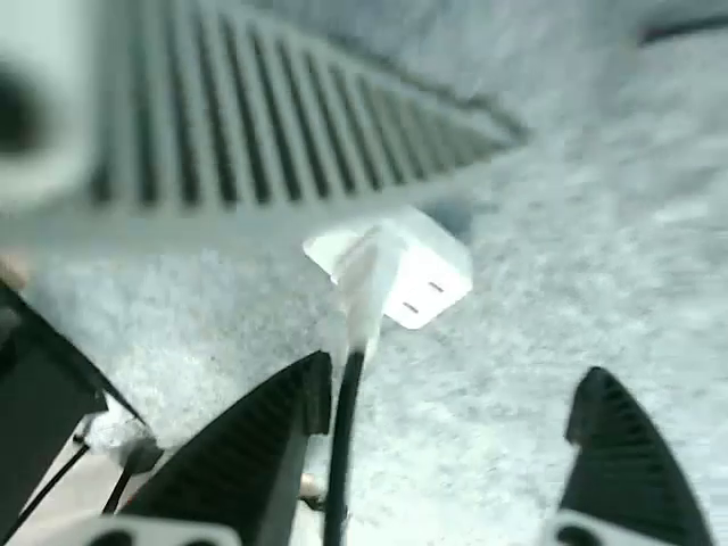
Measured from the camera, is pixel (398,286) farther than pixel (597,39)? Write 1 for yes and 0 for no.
1
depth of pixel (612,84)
5.3 in
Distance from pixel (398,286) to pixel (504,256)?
1.5 in
